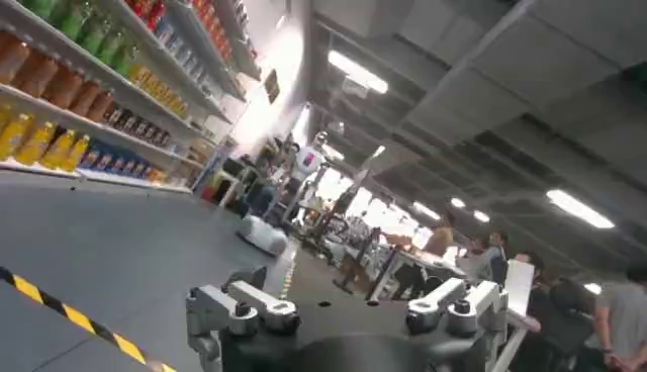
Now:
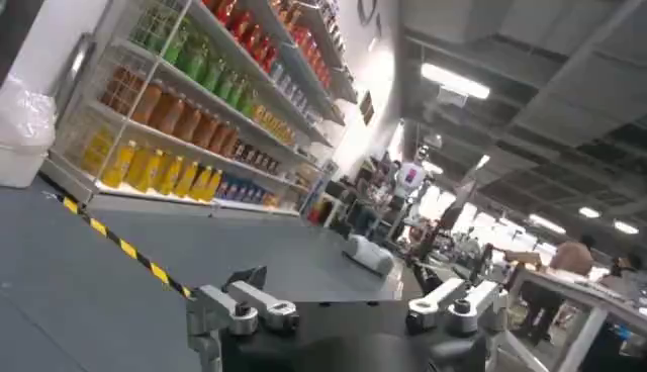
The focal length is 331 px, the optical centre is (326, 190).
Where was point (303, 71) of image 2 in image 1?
[198, 35]
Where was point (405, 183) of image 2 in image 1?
[303, 166]
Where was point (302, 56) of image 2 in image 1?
[197, 18]
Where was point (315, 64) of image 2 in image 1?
[213, 30]
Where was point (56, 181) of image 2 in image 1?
out of view
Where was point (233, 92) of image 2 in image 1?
[104, 46]
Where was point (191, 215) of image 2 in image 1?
[44, 187]
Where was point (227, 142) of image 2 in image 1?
[98, 104]
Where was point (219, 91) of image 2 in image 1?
[86, 42]
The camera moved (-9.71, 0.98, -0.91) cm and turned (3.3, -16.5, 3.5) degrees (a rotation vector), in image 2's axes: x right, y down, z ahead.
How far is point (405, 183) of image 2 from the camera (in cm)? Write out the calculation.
In image 1: (303, 166)
Lens distortion: small
Corrected for the turn = (303, 166) rotated by (-3.3, 16.5, -3.5) degrees = (399, 183)
Parallax in x = 399 − 405 = -6 px, too small to triangulate
Depth ≈ 512.1 cm
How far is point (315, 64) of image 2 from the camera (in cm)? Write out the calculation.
In image 1: (213, 30)
Lens distortion: small
Corrected for the turn = (213, 30) rotated by (-3.3, 16.5, -3.5) degrees = (306, 65)
Parallax in x = 306 − 315 = -9 px, too small to triangulate
Depth ≈ 305.9 cm
